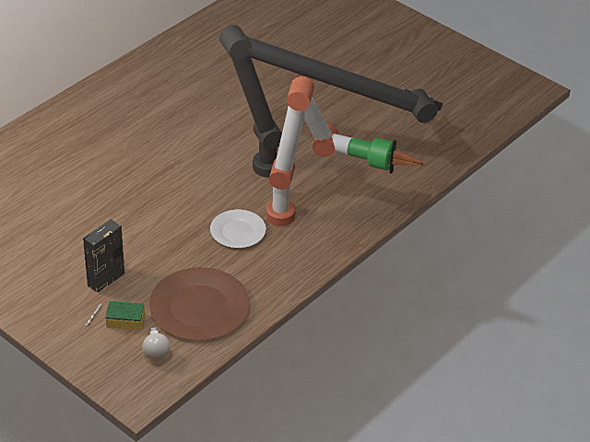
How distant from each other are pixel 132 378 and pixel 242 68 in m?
0.848

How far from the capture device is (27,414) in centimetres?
417.3

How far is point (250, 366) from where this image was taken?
4335 mm

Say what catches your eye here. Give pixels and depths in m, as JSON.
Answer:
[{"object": "ball", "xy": [156, 346], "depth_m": 3.455}, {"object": "sponge", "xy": [124, 315], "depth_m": 3.553}]

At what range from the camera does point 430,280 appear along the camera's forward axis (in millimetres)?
4621

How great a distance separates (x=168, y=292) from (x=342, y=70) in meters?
0.726

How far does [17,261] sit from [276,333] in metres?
0.988

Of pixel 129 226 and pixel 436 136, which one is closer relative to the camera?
pixel 129 226

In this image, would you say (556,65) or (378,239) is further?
(556,65)

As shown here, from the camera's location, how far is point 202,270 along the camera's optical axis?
12.167 ft

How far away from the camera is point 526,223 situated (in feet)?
15.849

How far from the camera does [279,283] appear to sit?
145.83 inches

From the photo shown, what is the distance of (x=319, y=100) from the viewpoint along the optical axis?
13.959ft

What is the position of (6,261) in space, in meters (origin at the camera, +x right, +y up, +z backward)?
(-0.739, -0.105, -3.729)

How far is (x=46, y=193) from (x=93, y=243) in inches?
17.19

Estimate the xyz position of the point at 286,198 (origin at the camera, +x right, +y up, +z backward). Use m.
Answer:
(-0.023, 0.059, -3.813)

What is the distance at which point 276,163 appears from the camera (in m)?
3.747

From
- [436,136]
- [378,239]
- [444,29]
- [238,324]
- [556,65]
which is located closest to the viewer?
[238,324]
